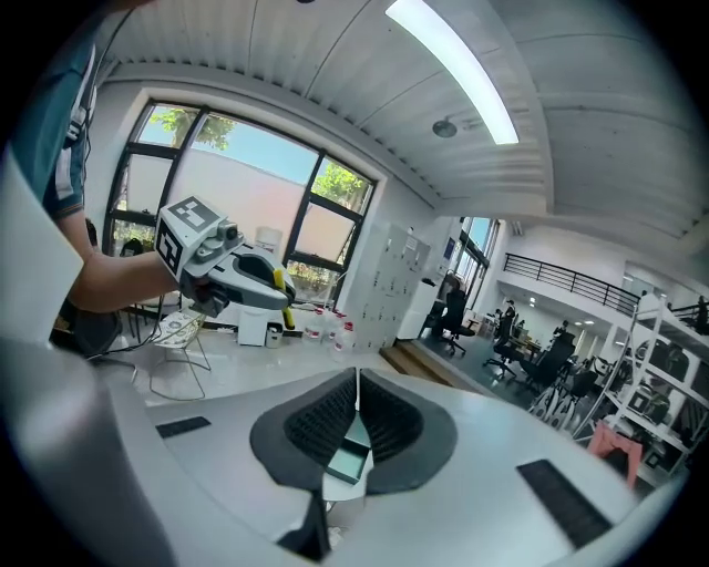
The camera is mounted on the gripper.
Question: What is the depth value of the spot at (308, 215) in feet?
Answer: 9.8

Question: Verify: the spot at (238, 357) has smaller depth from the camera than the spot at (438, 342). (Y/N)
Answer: Y

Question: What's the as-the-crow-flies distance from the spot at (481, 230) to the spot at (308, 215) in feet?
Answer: 26.6

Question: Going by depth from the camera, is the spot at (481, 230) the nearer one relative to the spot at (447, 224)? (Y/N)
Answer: N

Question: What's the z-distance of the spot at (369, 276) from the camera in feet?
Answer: 9.6

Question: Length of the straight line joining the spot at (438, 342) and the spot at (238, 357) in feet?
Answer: 14.5

